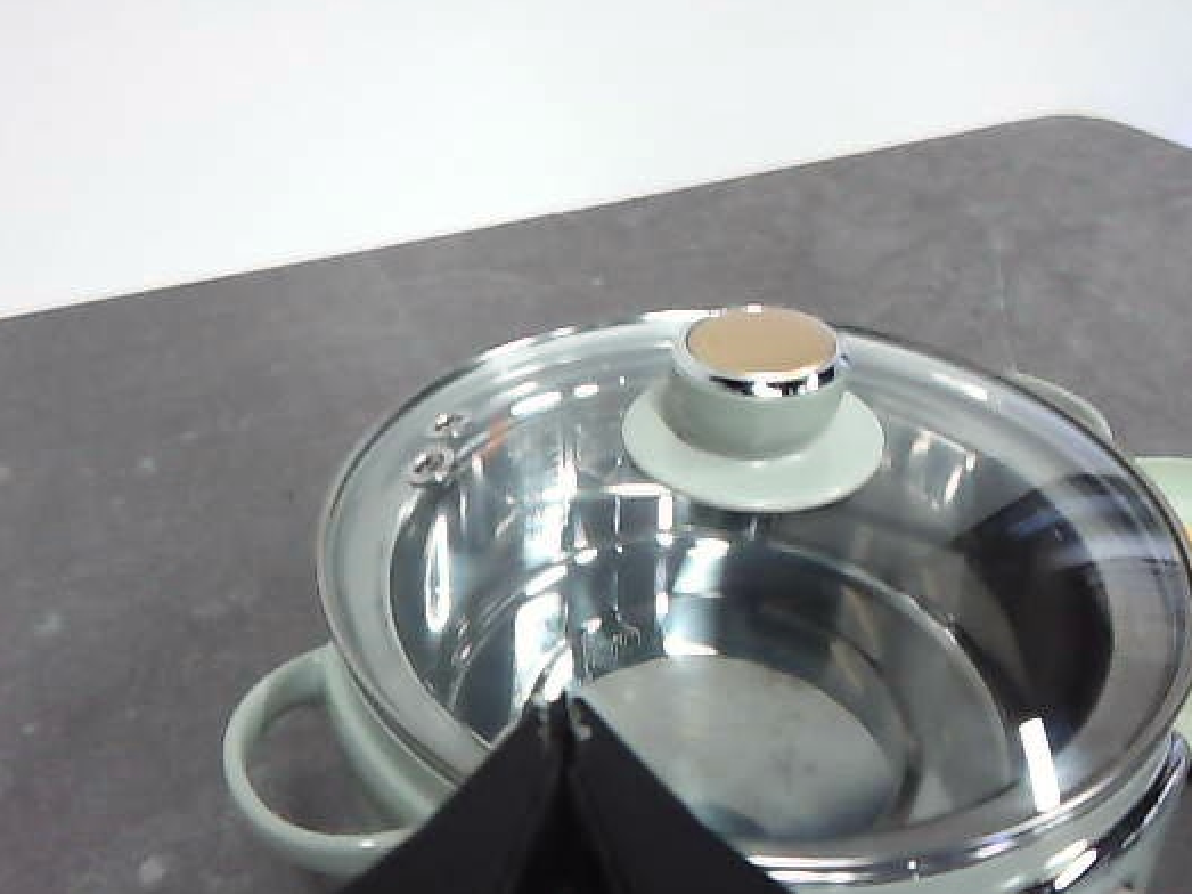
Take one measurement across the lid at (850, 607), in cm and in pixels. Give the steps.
Actual size ≈ 23.6 cm
Edges: (345, 466), (1179, 699)
Apparent size = √((1179 - 345)² + (699 - 466)²) = 866 px
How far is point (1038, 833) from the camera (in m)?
0.22
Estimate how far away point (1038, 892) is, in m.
0.23
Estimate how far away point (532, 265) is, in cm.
75.7
